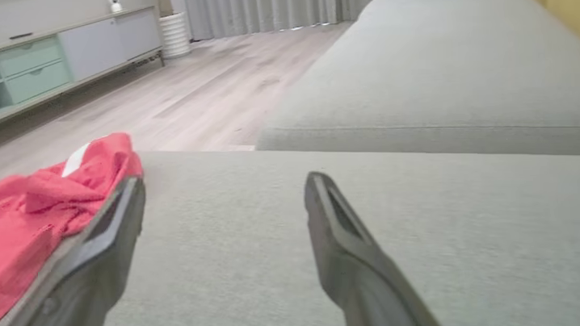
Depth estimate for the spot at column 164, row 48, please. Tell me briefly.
The depth of the spot at column 164, row 48 is 338.0 cm.

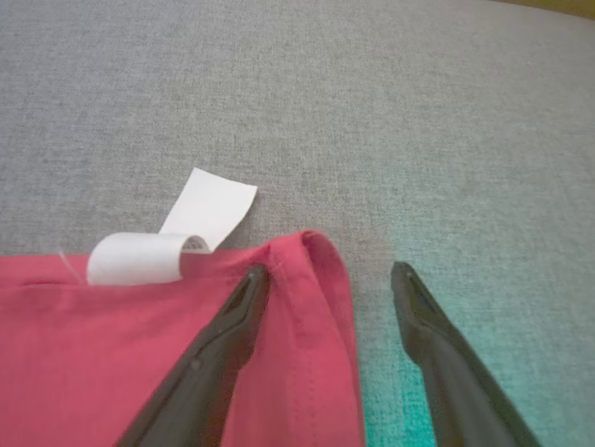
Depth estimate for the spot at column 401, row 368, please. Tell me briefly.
The depth of the spot at column 401, row 368 is 9.3 cm.

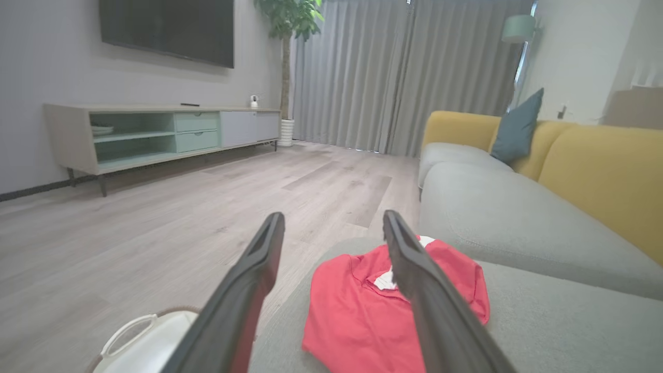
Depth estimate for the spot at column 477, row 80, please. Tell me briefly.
The depth of the spot at column 477, row 80 is 322.1 cm.

